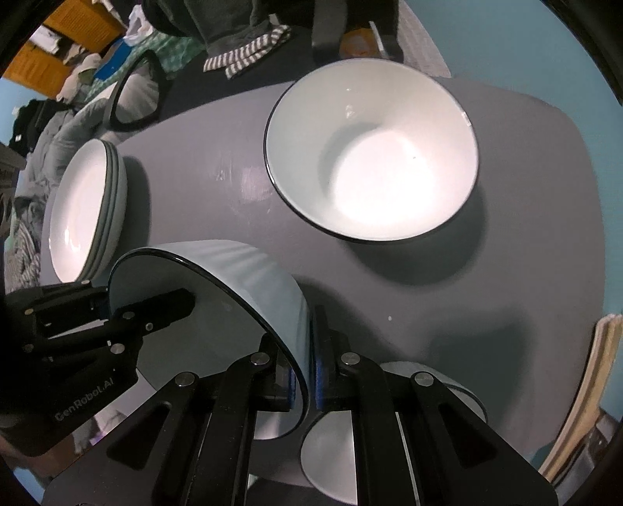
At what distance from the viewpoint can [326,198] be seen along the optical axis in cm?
15.2

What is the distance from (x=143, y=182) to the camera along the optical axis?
0.684 feet

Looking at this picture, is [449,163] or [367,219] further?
[367,219]

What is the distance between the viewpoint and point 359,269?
158 mm

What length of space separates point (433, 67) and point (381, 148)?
0.668 metres

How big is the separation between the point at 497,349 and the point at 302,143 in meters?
0.209

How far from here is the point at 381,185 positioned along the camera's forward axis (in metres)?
0.150

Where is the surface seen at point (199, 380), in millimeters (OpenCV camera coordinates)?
(-36, 45, 69)

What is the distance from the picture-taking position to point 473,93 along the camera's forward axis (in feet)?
0.447

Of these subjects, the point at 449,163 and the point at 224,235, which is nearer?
the point at 449,163

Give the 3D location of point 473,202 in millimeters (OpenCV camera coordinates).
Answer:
(123, -35, 139)

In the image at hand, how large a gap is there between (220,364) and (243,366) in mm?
83

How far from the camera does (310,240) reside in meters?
0.167

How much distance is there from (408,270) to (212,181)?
0.169 m

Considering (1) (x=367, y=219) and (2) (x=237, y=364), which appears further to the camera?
(1) (x=367, y=219)

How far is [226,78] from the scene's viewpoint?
45.9 centimetres

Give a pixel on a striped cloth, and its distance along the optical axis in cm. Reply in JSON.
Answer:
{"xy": [244, 55], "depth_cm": 43.4}

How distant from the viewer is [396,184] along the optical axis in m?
0.145
